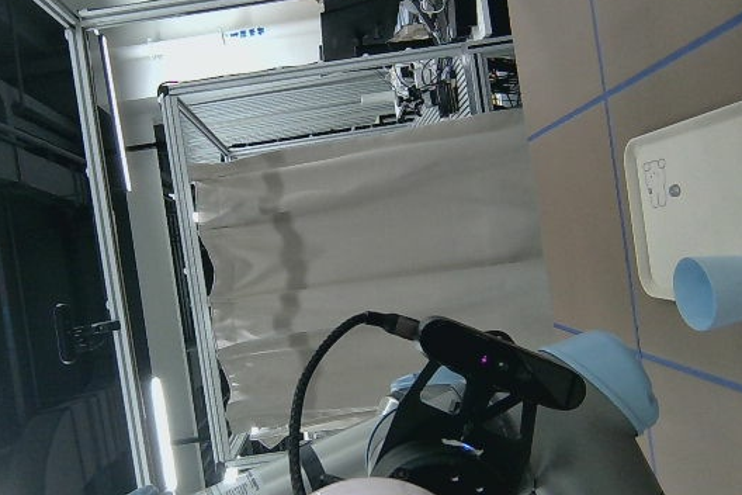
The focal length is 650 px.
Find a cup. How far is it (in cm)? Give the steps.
Position in the image: (732, 288)
Opposite edges: (725, 256), (725, 325)
Apparent size = 325 − 256 = 69 px
Real size ≈ 6.9 cm
Distance = focal length × real size / apparent size = 650 × 6.9 / 69 = 65.0 cm
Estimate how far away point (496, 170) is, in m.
1.964
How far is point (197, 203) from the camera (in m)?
1.998
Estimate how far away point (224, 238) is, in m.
2.002
